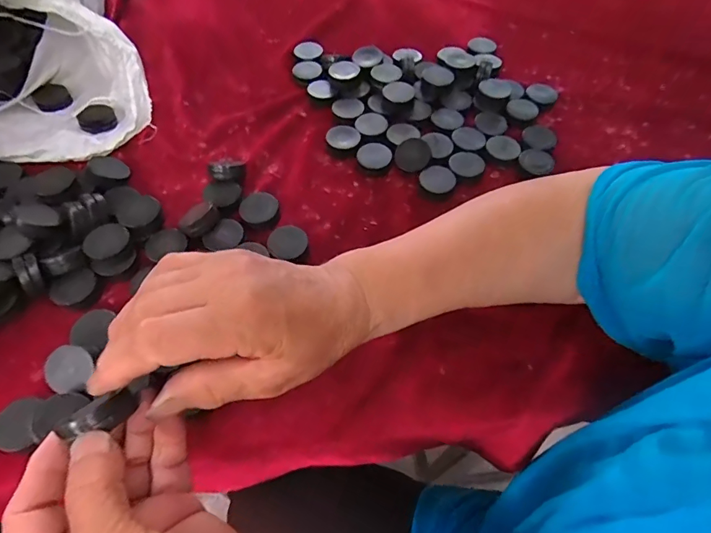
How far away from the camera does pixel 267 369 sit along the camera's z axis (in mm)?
219

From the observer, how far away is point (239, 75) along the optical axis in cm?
48.7

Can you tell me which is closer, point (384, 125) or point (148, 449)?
point (148, 449)

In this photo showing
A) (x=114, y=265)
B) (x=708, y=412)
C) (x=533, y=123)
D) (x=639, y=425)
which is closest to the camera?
(x=708, y=412)

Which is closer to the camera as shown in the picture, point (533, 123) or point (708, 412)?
point (708, 412)

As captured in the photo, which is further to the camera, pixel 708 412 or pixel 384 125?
pixel 384 125

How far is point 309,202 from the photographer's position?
1.305ft

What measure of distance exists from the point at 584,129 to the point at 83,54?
0.524 meters

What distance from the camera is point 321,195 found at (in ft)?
1.322

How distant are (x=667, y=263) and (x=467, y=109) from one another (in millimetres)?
265

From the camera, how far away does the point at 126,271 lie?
35.0cm

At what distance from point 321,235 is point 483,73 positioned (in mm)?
256

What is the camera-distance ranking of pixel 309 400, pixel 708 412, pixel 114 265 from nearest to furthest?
pixel 708 412 < pixel 309 400 < pixel 114 265

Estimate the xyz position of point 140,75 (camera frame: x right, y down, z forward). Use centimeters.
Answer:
(-19.7, -17.6, 41.0)

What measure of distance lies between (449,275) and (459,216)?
5.1 cm

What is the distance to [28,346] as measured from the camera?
32.0cm

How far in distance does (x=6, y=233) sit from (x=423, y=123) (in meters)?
0.370

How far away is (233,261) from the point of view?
0.226 meters

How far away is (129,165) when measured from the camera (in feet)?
1.374

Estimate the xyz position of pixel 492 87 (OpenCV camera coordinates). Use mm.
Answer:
(137, -180, 442)

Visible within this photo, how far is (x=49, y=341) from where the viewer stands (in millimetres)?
323

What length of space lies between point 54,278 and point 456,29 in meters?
0.541

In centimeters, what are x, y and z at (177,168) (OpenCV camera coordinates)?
(-16.7, -9.2, 41.8)
